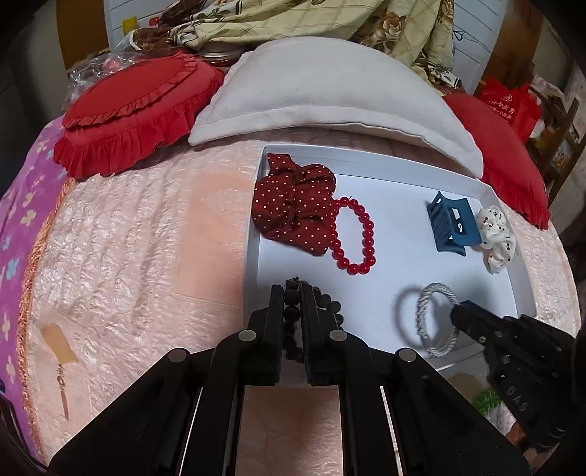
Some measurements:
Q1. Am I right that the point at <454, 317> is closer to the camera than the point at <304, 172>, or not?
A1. yes

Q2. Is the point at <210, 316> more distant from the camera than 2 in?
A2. yes

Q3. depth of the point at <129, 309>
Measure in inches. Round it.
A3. About 6 in from the camera.

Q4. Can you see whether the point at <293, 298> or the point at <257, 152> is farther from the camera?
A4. It would be the point at <257, 152>.

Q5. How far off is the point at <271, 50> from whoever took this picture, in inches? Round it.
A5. Roughly 10 in from the viewpoint.

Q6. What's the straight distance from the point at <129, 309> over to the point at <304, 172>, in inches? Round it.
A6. Looks like 8 in.

